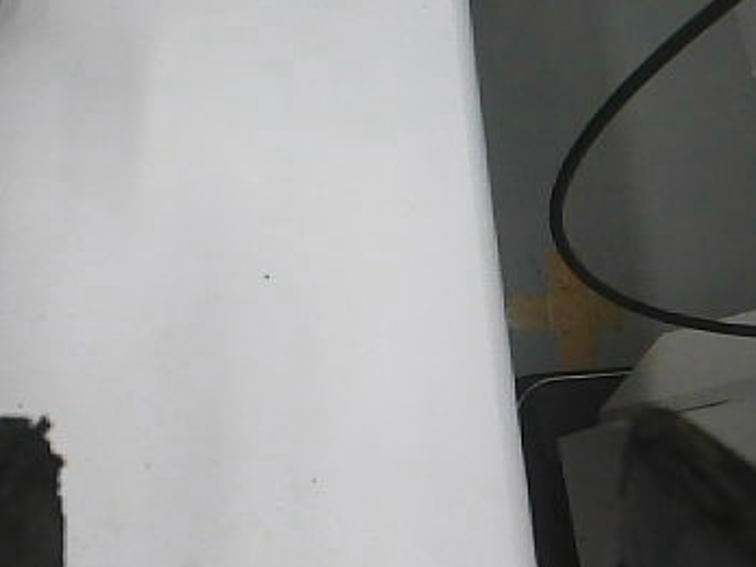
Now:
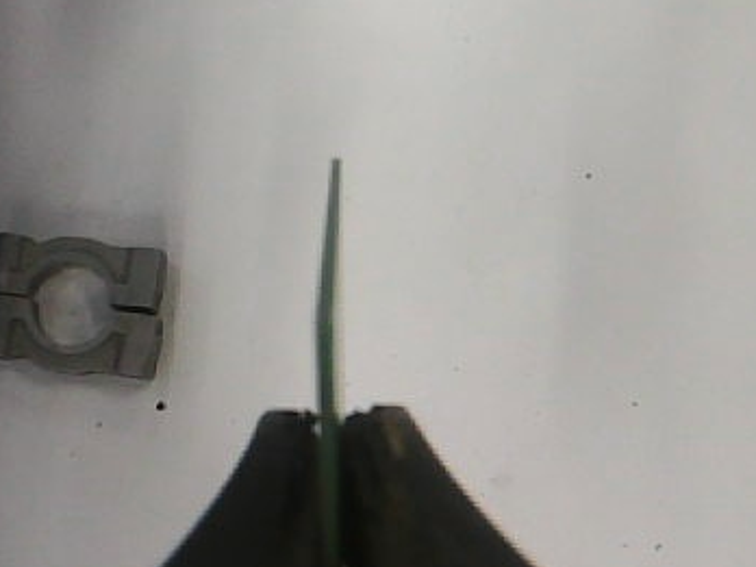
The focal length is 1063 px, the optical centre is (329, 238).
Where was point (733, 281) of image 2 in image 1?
[396, 360]
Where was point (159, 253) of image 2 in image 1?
out of view
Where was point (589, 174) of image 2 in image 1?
[266, 277]
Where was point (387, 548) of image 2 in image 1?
on the gripper
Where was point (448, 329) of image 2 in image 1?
[138, 429]
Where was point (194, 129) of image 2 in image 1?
out of view
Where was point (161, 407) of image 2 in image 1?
out of view
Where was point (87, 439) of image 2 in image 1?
out of view
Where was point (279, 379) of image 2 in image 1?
out of view
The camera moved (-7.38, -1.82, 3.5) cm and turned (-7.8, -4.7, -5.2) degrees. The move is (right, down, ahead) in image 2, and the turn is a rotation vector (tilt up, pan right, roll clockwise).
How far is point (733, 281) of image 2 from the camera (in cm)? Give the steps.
Match in image 1: (396, 360)
Lens distortion: small
Corrected for the turn = (396, 360) rotated by (7.8, 4.7, 5.2) degrees = (479, 225)
Disparity in x = 479 - 733 = -254 px
Pixels from centre = 479 - 329 = 150 px
Depth = (focal length × move right - pixels from centre × move ahead) / disparity = (1063 × (-7.38) - 150 × 3.5) / (-254) = (-7844.94 - 525) / (-254) = -8369.94 / (-254) = 33.0 cm
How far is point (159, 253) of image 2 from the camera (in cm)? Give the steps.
Match in image 1: out of view, so can't triangulate
Depth by eye ≈ 32.2 cm
